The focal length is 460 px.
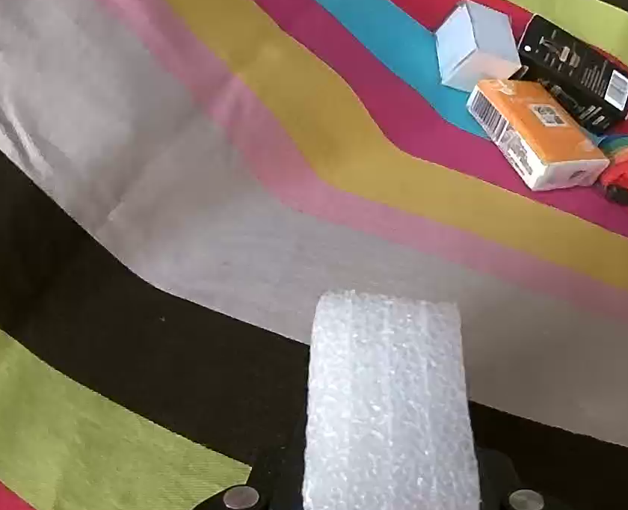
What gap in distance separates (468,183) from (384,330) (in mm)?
149

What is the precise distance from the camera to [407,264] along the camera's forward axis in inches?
6.80

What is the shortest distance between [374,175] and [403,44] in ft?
0.344

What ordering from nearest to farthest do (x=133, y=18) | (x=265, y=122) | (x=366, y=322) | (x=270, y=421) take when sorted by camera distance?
1. (x=366, y=322)
2. (x=270, y=421)
3. (x=133, y=18)
4. (x=265, y=122)

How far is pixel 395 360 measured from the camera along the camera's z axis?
0.085 metres

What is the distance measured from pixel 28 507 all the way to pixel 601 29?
413 millimetres

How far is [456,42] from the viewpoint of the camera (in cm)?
24.3

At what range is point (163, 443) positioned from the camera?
0.118 meters

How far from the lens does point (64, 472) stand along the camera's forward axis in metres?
0.108

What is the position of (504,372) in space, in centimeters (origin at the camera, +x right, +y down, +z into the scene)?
(6.3, 3.9, 14.0)

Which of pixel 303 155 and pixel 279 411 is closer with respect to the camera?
pixel 279 411

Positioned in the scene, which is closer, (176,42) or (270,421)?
(270,421)

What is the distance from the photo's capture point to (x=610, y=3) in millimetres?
258

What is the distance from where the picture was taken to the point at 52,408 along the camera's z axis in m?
0.121

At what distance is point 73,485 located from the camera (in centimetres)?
10.5

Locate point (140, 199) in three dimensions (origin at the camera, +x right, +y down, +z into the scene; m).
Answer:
(-0.061, -0.020, 0.152)

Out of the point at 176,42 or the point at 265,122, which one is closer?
the point at 176,42

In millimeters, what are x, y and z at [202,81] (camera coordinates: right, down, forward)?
(-44, -66, 165)

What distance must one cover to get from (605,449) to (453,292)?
0.262ft

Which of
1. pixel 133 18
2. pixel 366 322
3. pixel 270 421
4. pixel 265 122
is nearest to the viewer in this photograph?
pixel 366 322

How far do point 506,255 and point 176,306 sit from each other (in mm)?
132

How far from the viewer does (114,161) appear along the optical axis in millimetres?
144
